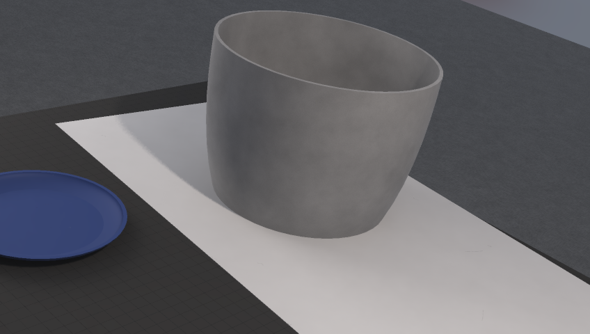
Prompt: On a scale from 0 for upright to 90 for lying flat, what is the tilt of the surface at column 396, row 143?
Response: 4 deg

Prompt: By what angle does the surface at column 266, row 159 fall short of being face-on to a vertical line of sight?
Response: 84 deg

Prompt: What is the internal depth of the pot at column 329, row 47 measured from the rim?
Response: 17 cm

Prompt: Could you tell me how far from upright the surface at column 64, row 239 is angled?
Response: 90 deg

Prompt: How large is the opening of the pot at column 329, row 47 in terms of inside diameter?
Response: 24 cm

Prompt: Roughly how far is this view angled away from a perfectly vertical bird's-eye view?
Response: 65 deg

